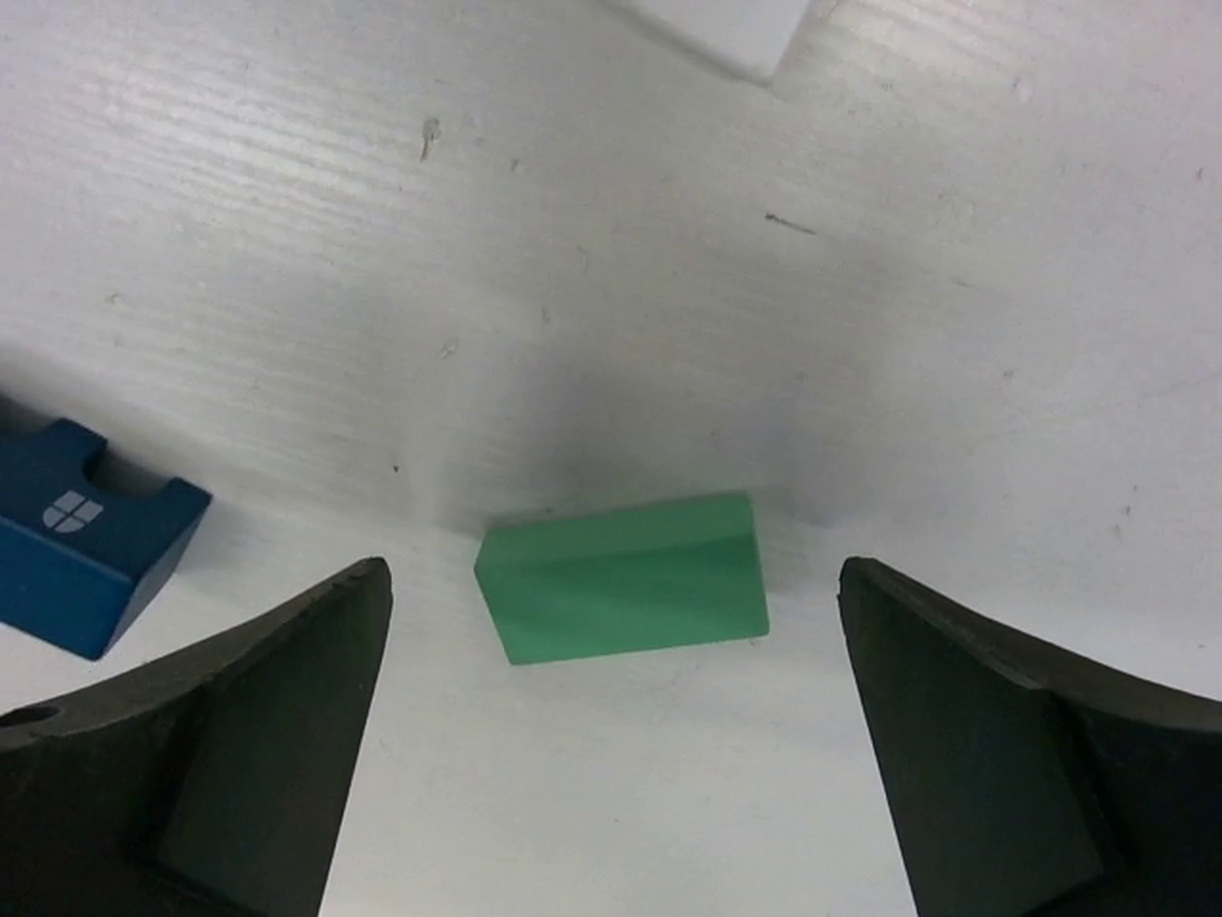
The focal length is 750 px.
Input: Give me the width of the green block at (623, 575), please. (in centimetres) Tell me briefly.
Output: The green block at (623, 575): about 3.1 centimetres.
Input: Please, the length of the green block at (623, 575)? (in centimetres) Tell me briefly.
Output: Estimated 5.8 centimetres.
Input: Estimate how far from the lens the blue block at (86, 554) is. (in centimetres) Tell me briefly.
Output: Estimated at 14.0 centimetres.
Input: Distance between the green block at (623, 575) and the blue block at (86, 554) please
(in centimetres) Tell me briefly.
Output: It's about 10.2 centimetres.
